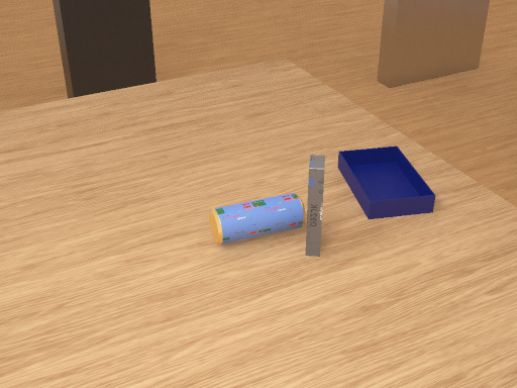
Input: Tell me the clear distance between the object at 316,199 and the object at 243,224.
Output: 1.6 cm.
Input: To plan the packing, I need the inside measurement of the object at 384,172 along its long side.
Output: 16.3 cm.
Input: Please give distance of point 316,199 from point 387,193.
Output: 23.2 cm.
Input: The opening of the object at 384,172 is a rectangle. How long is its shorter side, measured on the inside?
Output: 10.1 cm.
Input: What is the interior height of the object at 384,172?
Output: 3.0 cm.
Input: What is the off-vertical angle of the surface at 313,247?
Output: 0 degrees.
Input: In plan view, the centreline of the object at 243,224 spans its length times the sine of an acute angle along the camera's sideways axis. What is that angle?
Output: 70 degrees.
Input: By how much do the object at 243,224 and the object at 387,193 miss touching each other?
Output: 10.4 cm.
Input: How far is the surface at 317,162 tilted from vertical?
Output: 90 degrees.
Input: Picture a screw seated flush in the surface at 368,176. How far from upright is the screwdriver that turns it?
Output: 0 degrees.
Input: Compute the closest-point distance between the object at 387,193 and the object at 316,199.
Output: 9.6 cm.
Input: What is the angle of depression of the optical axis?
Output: 31 degrees.
